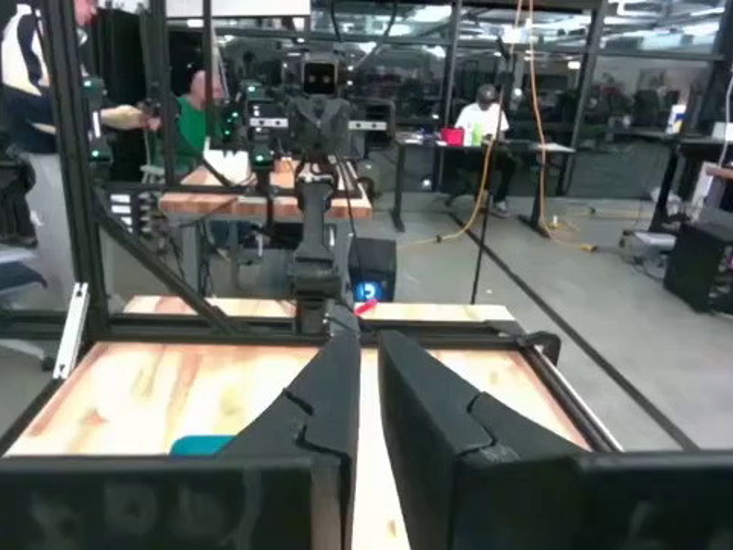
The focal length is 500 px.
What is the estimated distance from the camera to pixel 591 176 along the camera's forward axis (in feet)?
15.563

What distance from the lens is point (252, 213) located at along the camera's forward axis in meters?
1.680

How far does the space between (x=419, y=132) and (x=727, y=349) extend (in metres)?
2.649

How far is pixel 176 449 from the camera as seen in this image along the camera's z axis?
1.684 ft

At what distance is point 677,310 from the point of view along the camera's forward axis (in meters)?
2.960

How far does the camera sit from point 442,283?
3082 mm

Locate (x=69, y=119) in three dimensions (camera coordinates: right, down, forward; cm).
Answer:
(-41.7, -21.7, 66.0)

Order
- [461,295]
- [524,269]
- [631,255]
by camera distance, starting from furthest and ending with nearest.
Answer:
[631,255] → [524,269] → [461,295]

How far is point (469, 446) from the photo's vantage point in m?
0.061

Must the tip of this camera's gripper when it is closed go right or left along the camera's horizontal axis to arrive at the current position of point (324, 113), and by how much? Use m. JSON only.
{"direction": "left", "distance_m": 0.052}

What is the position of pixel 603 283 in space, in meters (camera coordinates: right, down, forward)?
(1.526, 0.054, 3.297)

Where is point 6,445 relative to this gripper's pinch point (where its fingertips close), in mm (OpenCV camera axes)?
(-434, 187, 450)

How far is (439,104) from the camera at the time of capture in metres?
4.333

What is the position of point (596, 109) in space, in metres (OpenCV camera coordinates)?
(2.033, -1.474, 4.510)

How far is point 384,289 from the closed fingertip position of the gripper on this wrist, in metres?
1.840

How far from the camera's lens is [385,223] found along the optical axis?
13.363 feet

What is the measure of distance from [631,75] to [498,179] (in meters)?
1.589

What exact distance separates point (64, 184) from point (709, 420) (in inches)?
90.78

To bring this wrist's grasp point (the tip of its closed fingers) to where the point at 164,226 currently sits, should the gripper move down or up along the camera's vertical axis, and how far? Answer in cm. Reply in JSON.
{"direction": "up", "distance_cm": 19.0}

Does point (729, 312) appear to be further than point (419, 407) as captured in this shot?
Yes

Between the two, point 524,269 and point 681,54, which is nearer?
point 524,269

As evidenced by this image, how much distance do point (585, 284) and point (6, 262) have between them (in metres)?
3.117

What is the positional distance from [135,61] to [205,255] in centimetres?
258.6

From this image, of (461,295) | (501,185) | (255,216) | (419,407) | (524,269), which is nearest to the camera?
(419,407)

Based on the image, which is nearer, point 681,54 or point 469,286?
point 469,286

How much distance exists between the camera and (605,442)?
632 millimetres

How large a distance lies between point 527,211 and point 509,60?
1314 mm
